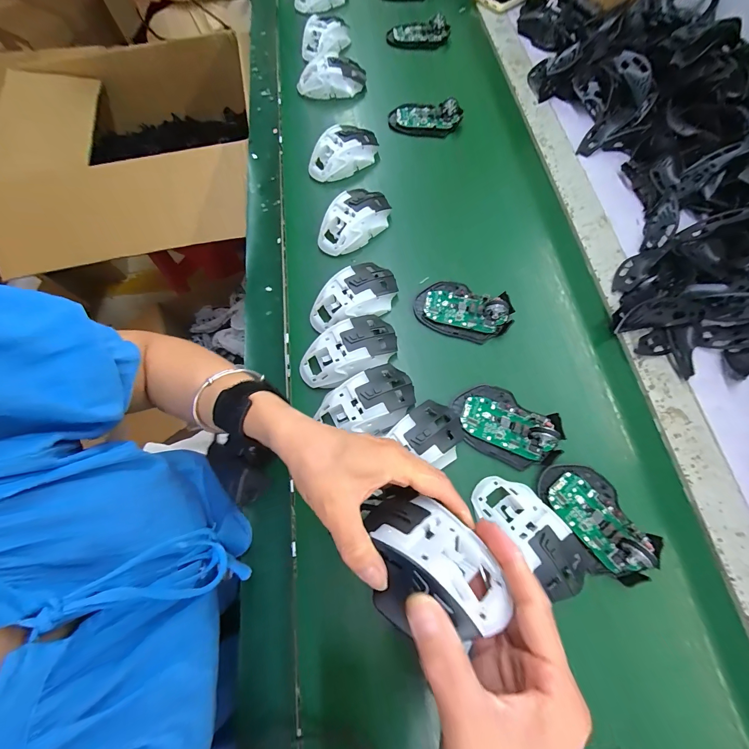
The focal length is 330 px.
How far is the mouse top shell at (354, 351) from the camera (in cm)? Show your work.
Edge pixels: (299, 372), (393, 328)
Actual span ≈ 12.0 cm
Span in the image = √((393 − 299)² + (372 − 328)²) = 104 px
Distance from the camera = focal length × actual span / span in the image = 330 × 12.0 / 104 = 38.1 cm
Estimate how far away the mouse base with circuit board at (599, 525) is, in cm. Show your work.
Edge pixels: (545, 467), (648, 578)
Actual span ≈ 14.8 cm
Span in the image = √((648 − 545)² + (578 − 467)²) = 151 px
Distance from the camera = focal length × actual span / span in the image = 330 × 14.8 / 151 = 32.3 cm
